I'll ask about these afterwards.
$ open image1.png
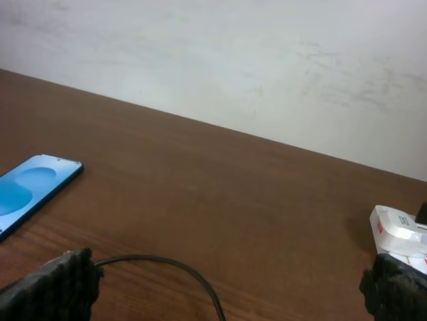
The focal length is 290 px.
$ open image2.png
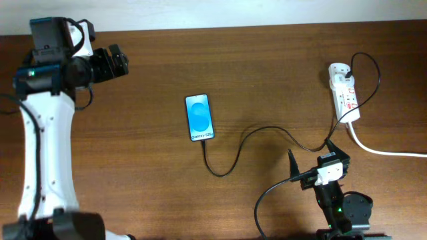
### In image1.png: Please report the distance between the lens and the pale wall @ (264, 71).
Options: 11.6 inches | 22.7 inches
22.7 inches

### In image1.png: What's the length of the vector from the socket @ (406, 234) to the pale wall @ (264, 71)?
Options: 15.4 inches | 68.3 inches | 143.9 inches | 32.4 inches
15.4 inches

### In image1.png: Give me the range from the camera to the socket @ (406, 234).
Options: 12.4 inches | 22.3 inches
12.4 inches

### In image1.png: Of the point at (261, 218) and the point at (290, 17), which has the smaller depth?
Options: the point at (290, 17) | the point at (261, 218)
the point at (261, 218)

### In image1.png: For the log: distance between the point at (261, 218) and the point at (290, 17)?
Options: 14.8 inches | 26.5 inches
14.8 inches

